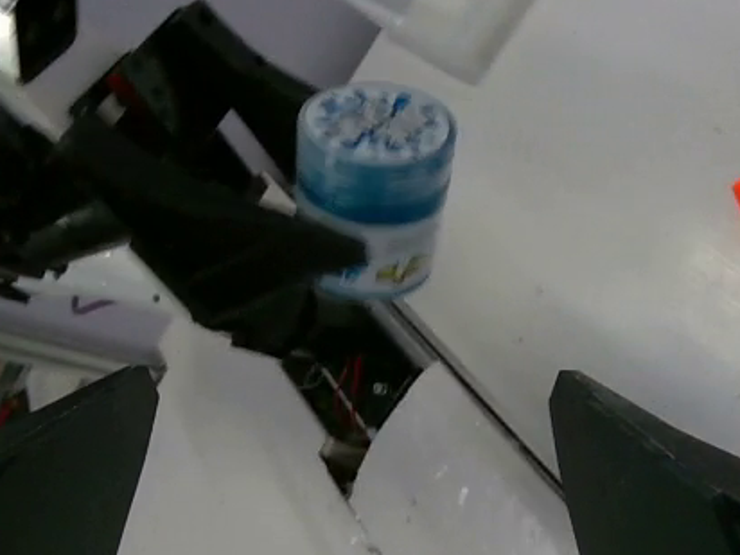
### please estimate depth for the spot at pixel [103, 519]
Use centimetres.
12 cm, roughly.

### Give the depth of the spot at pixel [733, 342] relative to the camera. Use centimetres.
41 cm from the camera.

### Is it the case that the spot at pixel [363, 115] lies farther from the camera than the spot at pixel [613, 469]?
Yes.

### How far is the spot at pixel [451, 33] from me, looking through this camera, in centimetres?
62 cm, roughly.

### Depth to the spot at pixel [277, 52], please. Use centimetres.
The camera is 79 cm from the spot at pixel [277, 52].

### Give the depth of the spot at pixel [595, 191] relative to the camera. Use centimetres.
Maybe 51 cm.

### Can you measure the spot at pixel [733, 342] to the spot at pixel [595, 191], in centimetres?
I'd say 15 cm.

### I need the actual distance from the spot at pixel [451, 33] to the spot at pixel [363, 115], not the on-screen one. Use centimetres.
They're about 37 cm apart.

